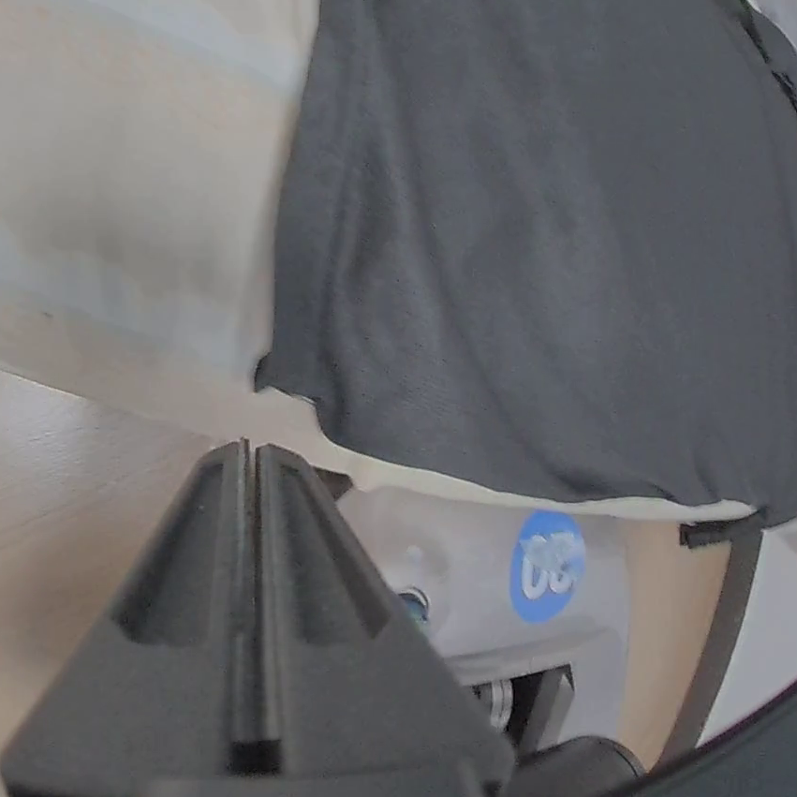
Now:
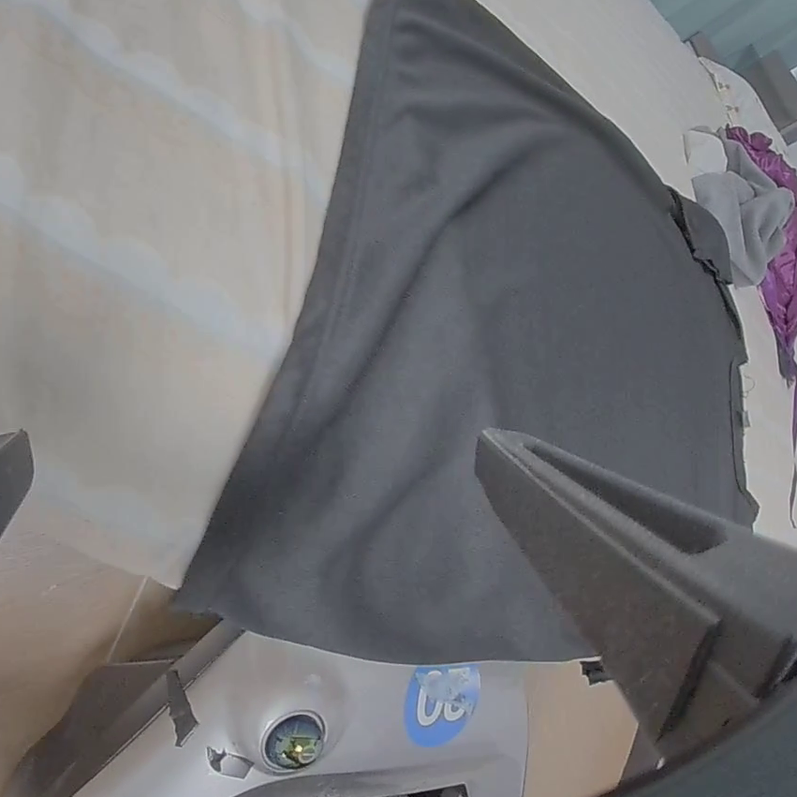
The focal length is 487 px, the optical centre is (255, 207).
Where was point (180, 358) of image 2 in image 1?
[155, 81]
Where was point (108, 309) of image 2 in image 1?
[57, 29]
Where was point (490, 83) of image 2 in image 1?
out of view
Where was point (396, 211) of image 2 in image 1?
out of view
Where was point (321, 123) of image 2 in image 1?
out of view
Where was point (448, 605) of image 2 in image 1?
[551, 426]
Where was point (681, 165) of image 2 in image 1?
out of view
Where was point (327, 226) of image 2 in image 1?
out of view
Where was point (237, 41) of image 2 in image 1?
out of view
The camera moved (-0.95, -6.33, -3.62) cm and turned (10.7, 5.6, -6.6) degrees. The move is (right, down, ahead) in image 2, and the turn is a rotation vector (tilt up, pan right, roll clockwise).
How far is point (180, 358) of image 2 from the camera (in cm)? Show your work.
Match in image 1: (155, 81)
Lens distortion: small
With the camera's turn undone = (155, 81) rotated by (-10.7, -5.6, 6.6) degrees = (118, 160)
Shift in y = 160 - 358 = -198 px
Pixels from centre = 160 - 207 = -47 px
Depth = (focal length × move down - pixels from centre × move ahead) / shift = (487 × (-6.33) - (-47) × (-3.62)) / (-198) = (-3082.71 - 170.14) / (-198) = -3252.85 / (-198) = 16.4 cm
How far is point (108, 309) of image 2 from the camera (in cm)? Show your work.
Match in image 1: (57, 29)
Lens distortion: too large to triangulate
Estimated depth ≈ 15.3 cm
